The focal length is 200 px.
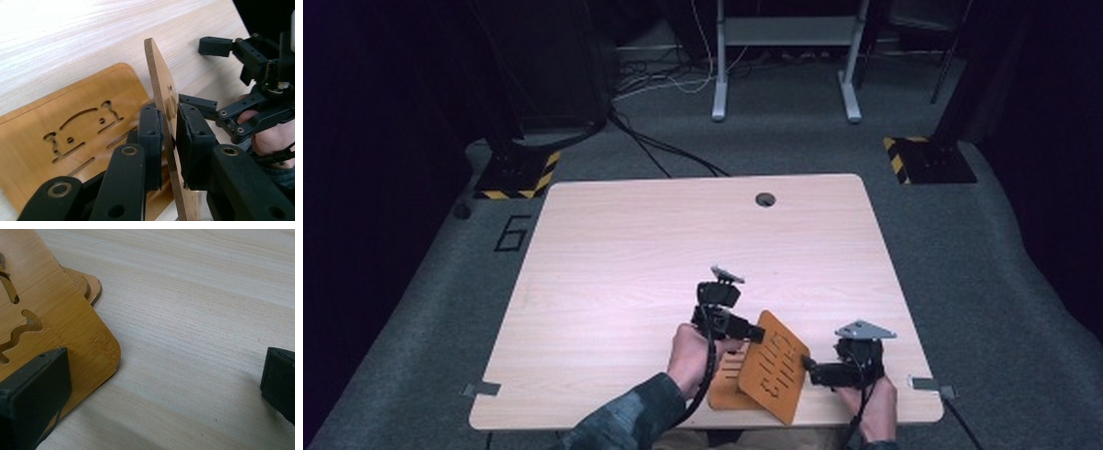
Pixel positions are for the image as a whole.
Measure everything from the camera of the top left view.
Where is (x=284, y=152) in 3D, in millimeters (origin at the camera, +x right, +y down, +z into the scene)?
(151, 46, 217)

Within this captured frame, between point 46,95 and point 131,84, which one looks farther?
point 131,84

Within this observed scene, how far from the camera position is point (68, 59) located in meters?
0.183

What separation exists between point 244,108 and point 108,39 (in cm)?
15.3

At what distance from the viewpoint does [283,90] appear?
0.620ft

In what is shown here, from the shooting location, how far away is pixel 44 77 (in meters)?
0.170

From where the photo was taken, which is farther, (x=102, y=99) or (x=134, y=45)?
(x=134, y=45)

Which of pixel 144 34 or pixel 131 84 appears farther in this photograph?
pixel 144 34

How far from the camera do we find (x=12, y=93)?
0.156 m

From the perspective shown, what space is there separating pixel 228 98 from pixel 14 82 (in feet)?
0.852

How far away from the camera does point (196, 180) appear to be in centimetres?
8.2

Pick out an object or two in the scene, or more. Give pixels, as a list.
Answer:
- thin board (168, 110)

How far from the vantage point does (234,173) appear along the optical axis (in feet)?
0.199

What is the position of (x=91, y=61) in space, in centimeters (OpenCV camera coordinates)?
(-5.4, -4.7, 19.4)

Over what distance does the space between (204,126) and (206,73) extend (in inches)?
8.13

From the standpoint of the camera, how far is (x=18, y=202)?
0.141 m

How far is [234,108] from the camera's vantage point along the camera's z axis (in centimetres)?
19.3

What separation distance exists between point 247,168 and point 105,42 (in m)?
0.182
